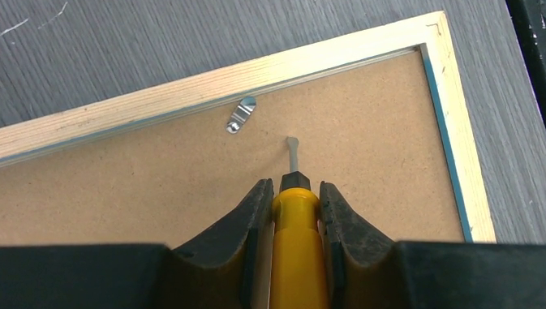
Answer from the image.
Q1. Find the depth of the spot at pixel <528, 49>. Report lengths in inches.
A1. 8.1 inches.

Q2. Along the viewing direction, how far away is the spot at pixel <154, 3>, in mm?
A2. 192 millimetres.

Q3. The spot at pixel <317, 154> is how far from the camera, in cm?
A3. 19.4 centimetres.

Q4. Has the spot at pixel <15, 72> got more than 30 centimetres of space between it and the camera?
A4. No.

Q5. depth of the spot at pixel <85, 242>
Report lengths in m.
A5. 0.193 metres.

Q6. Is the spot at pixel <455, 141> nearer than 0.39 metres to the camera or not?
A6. Yes.

